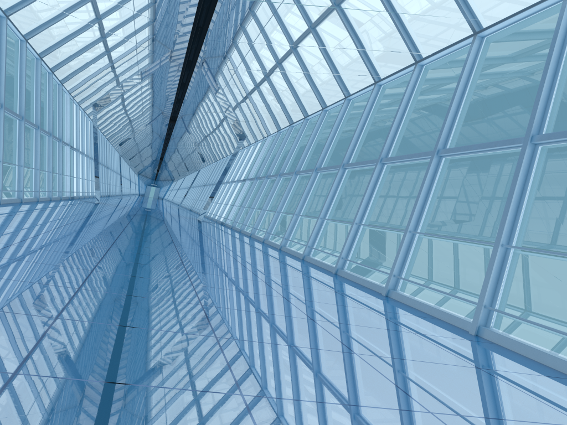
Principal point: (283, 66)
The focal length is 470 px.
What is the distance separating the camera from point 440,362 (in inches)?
138

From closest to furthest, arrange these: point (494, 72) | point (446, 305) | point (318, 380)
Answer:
1. point (318, 380)
2. point (446, 305)
3. point (494, 72)

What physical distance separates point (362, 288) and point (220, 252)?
9.61 ft

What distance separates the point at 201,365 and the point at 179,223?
14537 mm

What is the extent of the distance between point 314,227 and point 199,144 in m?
17.1

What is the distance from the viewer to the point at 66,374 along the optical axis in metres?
2.10

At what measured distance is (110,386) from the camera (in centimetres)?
206

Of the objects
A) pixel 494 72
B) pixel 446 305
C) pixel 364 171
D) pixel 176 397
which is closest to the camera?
pixel 176 397

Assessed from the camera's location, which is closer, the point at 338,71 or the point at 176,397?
the point at 176,397

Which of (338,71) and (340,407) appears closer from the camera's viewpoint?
(340,407)

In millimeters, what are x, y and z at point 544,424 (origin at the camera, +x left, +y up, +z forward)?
(-1421, -1951, 2551)

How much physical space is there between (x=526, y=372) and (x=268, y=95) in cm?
1009

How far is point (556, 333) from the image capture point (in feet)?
133

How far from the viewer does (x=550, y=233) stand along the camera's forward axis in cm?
4274

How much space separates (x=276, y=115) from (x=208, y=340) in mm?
14044

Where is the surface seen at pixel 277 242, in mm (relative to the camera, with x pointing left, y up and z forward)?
(334, -10084, 26904)

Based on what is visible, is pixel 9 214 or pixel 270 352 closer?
pixel 270 352

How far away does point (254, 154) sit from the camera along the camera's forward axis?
23.4m

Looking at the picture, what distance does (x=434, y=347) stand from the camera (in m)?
3.96

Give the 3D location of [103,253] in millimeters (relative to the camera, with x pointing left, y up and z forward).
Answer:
(2314, -2405, 6037)

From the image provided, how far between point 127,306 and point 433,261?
36954 millimetres

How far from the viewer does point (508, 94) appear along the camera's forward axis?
45790mm

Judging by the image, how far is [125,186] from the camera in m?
56.7
